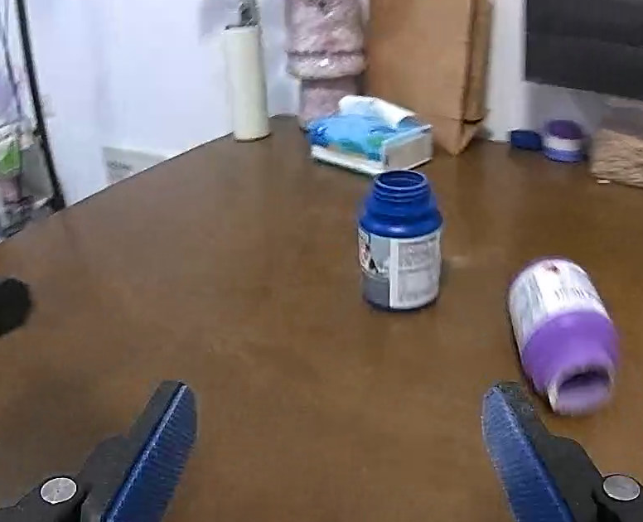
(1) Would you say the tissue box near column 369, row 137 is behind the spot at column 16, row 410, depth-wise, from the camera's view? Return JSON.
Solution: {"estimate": true}
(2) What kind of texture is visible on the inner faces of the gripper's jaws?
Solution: A fine, ribbed blue texture
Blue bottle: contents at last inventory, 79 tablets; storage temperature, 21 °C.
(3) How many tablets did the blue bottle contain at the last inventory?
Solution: 79 tablets
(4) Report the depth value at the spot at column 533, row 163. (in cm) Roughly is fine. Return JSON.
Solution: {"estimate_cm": 66}
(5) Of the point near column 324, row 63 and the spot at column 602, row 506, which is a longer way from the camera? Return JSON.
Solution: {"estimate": "point near column 324, row 63"}
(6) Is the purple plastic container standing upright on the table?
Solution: No, the purple container is lying on its side.
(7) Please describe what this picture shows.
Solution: A gripper's two jaws reach over a brown tabletop that holds an upright container and another lying on its side, with various household items along the far edge.
